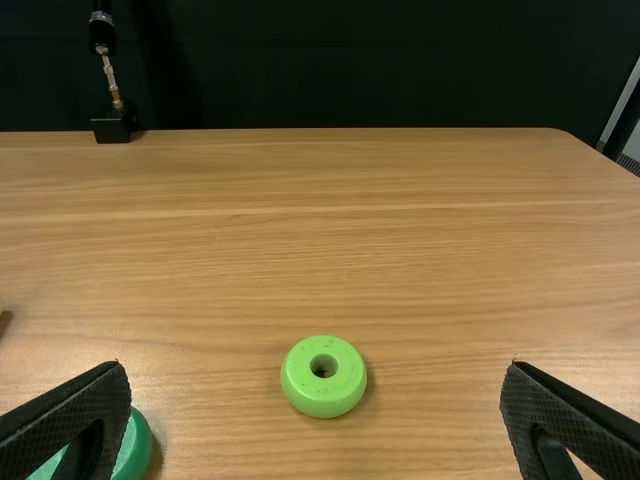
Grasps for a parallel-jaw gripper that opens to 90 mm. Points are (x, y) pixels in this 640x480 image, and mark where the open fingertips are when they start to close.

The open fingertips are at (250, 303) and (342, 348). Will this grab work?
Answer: No

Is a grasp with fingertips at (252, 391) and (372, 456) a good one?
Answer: No

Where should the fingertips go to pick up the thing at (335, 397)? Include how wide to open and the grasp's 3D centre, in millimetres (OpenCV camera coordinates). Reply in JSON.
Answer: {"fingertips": [[265, 377], [381, 387]], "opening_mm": 74, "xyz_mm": [6, 90, 248]}

